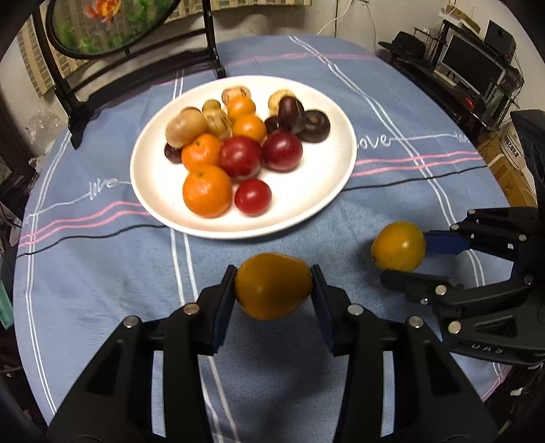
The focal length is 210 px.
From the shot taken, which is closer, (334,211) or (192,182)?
(192,182)

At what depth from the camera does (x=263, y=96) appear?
10.50 inches

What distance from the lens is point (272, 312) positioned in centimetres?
9.6

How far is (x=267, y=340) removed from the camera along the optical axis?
0.476 ft

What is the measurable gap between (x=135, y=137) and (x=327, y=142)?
0.901 feet

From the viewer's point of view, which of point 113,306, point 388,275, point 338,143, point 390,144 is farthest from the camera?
point 390,144

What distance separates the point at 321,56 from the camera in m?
0.356

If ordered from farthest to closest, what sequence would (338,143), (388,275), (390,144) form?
(390,144) > (338,143) > (388,275)

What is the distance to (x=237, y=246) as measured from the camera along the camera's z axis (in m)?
0.184

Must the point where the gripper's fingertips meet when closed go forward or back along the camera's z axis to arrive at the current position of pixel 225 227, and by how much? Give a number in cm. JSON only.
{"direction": "forward", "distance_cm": 3.9}

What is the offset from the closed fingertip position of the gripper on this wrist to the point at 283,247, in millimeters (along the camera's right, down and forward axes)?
(10, -7, 52)

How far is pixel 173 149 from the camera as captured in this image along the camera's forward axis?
20.3 centimetres

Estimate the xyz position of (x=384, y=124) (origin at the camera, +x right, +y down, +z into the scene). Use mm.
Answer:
(165, -136, 257)

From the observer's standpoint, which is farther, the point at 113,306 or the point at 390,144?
the point at 390,144

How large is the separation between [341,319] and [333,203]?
14.0 cm

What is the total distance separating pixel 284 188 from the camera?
20.4 cm

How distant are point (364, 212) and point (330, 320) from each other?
0.481 feet

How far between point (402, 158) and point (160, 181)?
29.6cm

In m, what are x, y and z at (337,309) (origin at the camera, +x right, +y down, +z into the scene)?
(0.027, 0.039, 0.078)

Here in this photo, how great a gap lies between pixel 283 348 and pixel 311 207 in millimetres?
116

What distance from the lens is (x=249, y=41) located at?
0.416 metres

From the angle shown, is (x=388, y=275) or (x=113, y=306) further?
(x=113, y=306)

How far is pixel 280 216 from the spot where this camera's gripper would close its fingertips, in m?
0.063

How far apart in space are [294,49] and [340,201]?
41.6 cm

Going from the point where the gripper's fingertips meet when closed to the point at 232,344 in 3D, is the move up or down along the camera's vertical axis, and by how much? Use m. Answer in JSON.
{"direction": "down", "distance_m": 0.068}

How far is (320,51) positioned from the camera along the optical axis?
1.214ft

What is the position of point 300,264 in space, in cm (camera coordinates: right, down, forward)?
(1.5, 2.6, 10.8)
